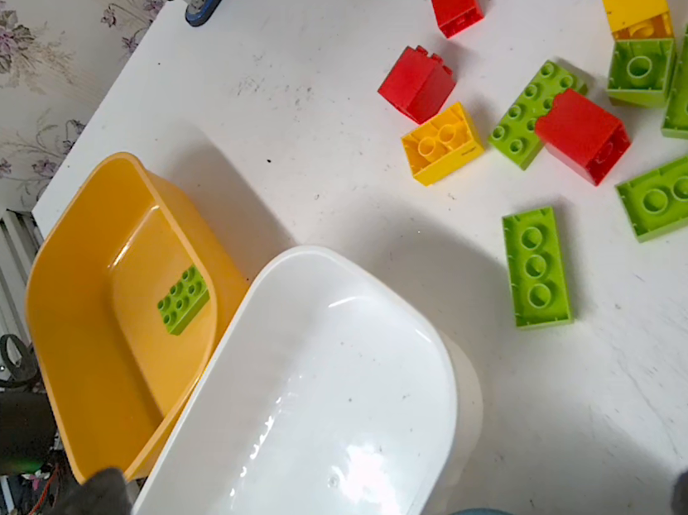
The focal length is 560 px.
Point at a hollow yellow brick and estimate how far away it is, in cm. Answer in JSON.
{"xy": [445, 145], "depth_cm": 36.9}
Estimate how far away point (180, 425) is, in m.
0.348
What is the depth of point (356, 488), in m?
0.344
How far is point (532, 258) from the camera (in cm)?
32.6
